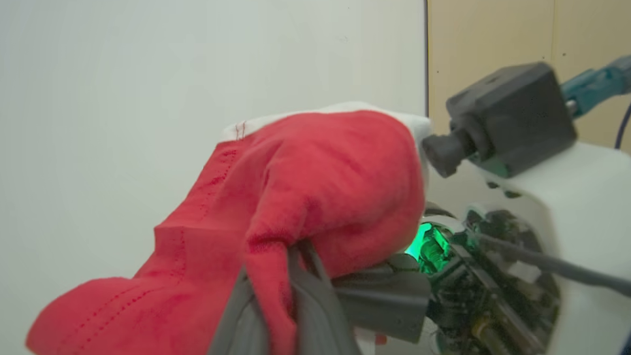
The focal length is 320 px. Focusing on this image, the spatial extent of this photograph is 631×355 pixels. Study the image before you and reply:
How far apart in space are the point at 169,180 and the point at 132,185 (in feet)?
0.224

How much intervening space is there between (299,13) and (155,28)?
31.9 cm

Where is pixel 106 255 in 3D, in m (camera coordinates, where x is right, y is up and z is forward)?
(-0.338, -0.126, 0.484)

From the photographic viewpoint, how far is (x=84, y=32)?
447 mm

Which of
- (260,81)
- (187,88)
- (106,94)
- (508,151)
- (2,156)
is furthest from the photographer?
(260,81)

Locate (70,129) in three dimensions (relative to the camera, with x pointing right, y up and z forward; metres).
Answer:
(-0.360, 0.071, 0.436)

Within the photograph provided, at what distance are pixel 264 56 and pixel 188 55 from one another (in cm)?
18.5

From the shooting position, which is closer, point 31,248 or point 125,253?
point 31,248

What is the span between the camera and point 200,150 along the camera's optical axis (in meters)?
0.621

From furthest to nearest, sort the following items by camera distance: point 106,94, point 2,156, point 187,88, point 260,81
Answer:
1. point 260,81
2. point 187,88
3. point 106,94
4. point 2,156

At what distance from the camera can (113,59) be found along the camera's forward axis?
48.3 centimetres

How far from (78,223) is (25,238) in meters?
0.068

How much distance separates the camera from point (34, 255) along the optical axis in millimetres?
403

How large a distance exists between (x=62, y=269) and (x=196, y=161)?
28.5 centimetres

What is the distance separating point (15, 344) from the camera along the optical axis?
0.383 metres

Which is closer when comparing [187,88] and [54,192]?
[54,192]

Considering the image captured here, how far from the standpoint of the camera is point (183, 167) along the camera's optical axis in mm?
594

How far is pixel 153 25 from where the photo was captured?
1.757ft

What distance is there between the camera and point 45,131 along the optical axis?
1.344 feet

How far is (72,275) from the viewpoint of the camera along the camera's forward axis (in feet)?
1.453

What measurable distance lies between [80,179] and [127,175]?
72 millimetres

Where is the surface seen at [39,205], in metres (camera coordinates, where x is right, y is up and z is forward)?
(-0.385, -0.039, 0.406)
